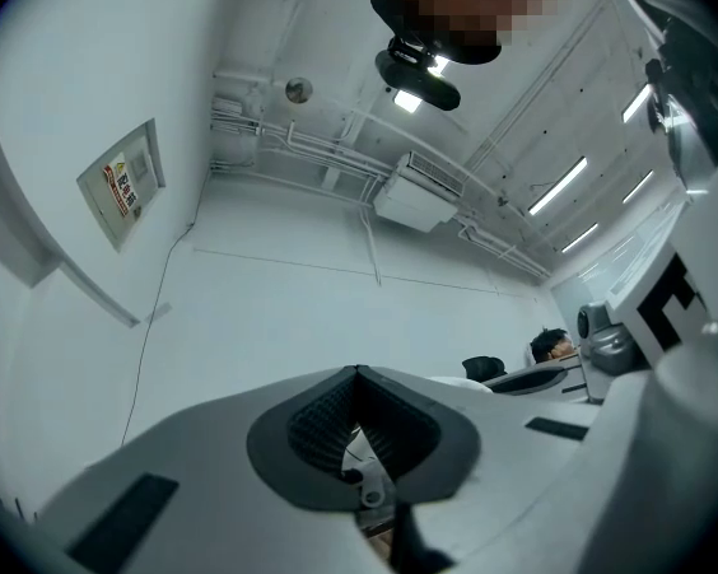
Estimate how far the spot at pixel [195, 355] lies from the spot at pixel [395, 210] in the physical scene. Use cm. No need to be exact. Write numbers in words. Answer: One hundred ninety-six centimetres
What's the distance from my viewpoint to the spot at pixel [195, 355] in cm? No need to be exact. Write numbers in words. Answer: Ninety-two centimetres
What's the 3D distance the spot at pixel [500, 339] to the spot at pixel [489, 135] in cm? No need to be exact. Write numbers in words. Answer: Two hundred thirty-two centimetres
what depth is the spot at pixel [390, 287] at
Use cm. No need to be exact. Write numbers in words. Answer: One hundred seventy centimetres
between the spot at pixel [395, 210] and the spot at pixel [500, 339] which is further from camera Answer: The spot at pixel [500, 339]
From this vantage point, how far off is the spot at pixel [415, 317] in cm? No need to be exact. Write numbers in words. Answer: One hundred sixty-seven centimetres
